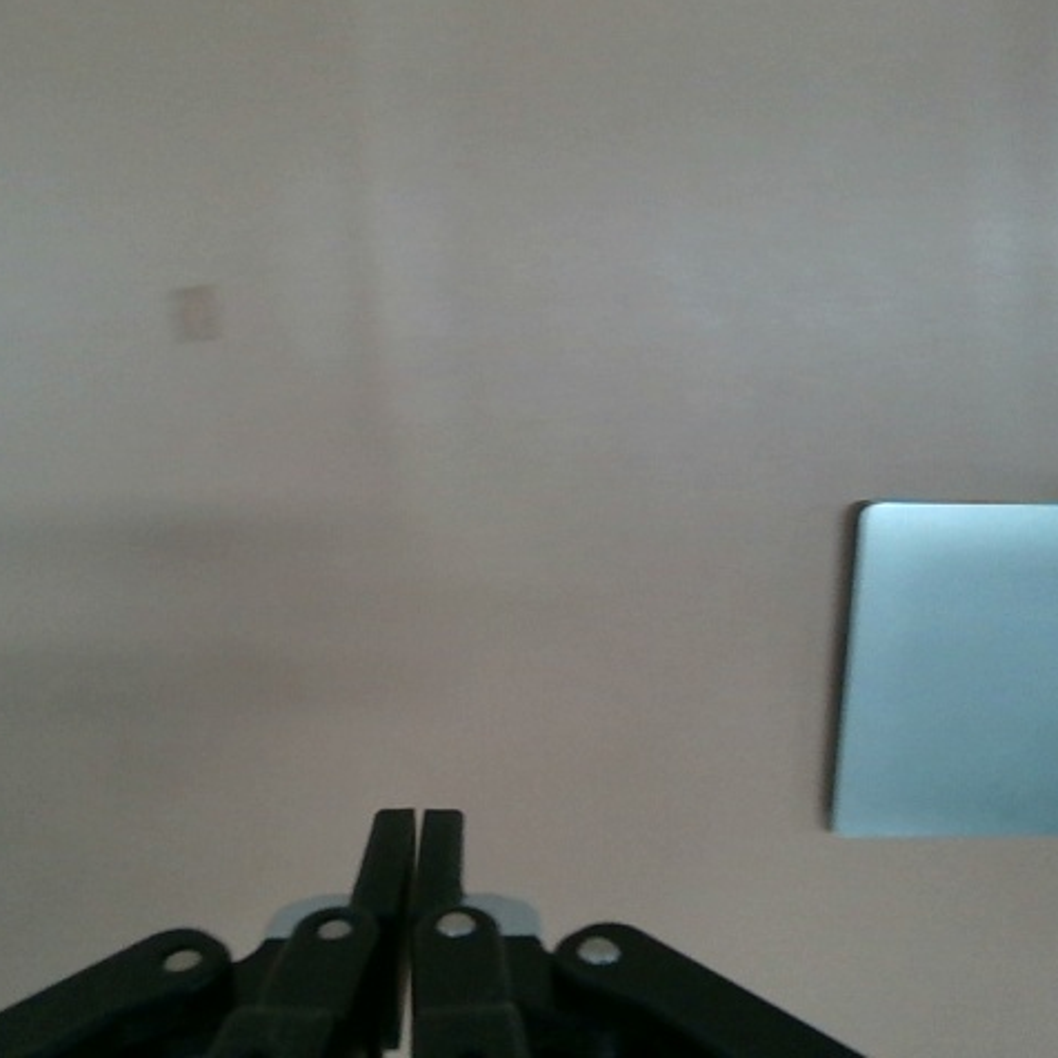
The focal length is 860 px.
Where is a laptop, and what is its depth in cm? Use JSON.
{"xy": [1010, 692], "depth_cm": 52.1}
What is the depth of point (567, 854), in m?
0.533
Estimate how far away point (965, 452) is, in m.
0.503
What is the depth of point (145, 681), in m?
0.505
